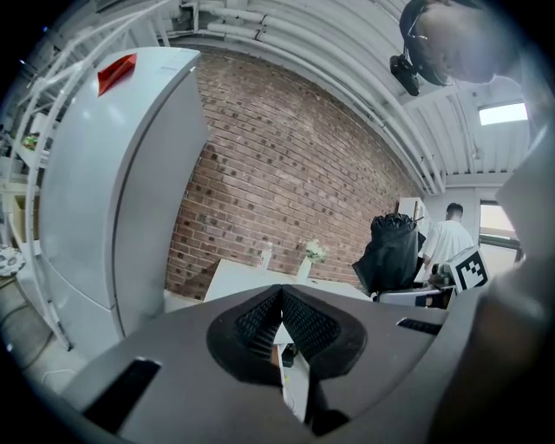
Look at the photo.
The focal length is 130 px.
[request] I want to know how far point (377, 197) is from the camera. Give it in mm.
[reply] 1235
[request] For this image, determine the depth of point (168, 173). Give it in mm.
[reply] 422
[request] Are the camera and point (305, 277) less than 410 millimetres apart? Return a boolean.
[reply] False
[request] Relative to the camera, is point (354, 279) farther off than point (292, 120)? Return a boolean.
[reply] True
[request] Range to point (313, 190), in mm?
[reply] 980
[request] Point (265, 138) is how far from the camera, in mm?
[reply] 834
